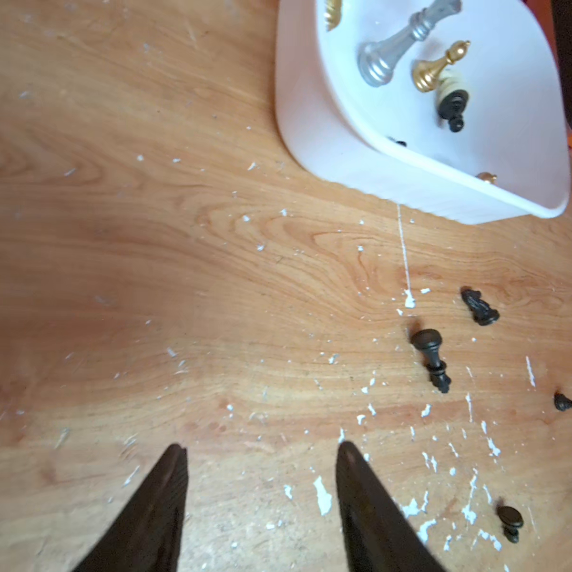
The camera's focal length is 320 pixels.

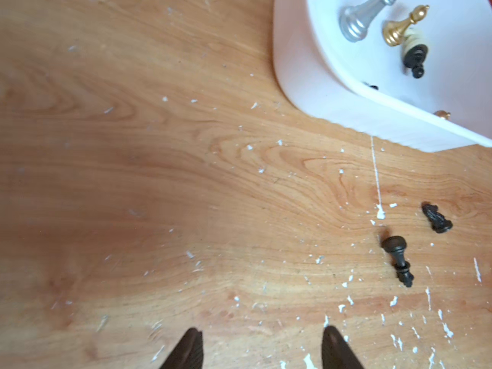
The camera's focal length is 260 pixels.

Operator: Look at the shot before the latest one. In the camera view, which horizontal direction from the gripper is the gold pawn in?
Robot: right
